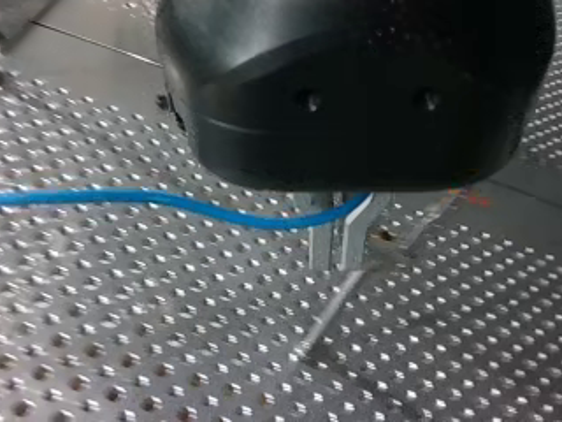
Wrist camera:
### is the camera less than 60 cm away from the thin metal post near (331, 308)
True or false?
true

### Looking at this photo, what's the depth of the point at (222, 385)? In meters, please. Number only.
0.310

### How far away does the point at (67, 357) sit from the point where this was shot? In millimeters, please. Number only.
299

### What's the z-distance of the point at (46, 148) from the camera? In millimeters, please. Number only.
387

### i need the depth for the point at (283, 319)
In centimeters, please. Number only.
34.7

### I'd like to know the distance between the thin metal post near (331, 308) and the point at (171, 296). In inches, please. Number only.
4.2

